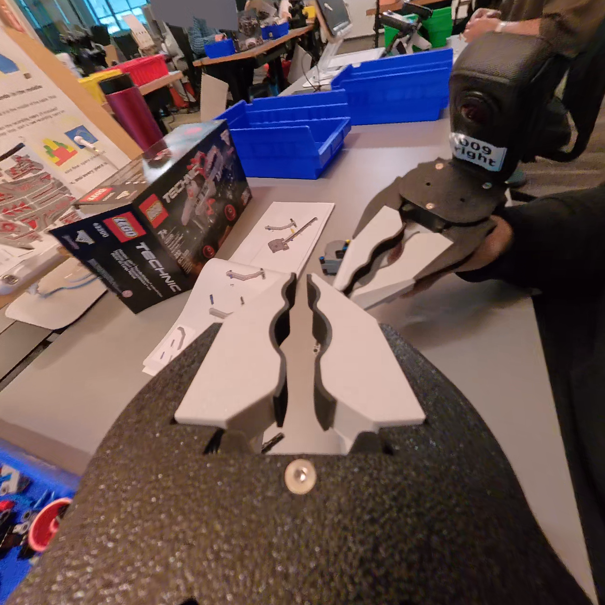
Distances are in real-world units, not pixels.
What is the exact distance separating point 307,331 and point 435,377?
0.748 ft

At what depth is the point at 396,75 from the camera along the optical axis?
0.588 m

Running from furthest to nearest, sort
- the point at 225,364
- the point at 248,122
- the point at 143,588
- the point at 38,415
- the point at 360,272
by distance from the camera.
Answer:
1. the point at 248,122
2. the point at 38,415
3. the point at 360,272
4. the point at 225,364
5. the point at 143,588

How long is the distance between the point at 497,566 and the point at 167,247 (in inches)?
14.60

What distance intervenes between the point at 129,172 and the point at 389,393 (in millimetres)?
420

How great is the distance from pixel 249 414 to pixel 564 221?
13.01 inches

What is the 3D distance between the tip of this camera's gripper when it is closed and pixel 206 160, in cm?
34.2

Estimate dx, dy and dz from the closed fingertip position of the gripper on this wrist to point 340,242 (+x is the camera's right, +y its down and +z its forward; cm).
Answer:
(5.3, -7.0, 20.1)

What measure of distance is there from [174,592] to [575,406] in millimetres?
297

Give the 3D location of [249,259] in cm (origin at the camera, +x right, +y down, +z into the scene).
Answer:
(-8.3, -6.8, 40.0)

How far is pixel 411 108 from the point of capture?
63.5 centimetres

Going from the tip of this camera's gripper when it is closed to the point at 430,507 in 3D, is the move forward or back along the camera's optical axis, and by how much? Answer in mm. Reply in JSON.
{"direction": "back", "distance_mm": 107}

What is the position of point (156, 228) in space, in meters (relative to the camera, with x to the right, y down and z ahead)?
(-0.178, -0.091, 0.311)

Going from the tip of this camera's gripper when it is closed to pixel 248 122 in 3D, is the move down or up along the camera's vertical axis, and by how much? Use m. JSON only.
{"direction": "up", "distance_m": 0.475}

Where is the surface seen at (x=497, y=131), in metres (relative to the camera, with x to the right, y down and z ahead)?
(0.120, -0.105, 0.156)

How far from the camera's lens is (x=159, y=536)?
0.042m

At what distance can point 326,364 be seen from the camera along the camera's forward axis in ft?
0.261

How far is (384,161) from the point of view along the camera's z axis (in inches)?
21.16

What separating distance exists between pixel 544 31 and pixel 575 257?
951 mm

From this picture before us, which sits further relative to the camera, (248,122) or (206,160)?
(248,122)

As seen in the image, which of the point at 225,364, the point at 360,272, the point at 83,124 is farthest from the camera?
the point at 83,124

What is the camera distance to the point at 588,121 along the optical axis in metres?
0.883

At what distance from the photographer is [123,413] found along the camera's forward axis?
0.066 meters

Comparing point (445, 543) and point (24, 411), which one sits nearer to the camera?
point (445, 543)

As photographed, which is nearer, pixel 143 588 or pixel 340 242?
pixel 143 588

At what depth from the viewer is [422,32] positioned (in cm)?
112.0

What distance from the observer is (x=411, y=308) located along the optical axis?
0.296 metres
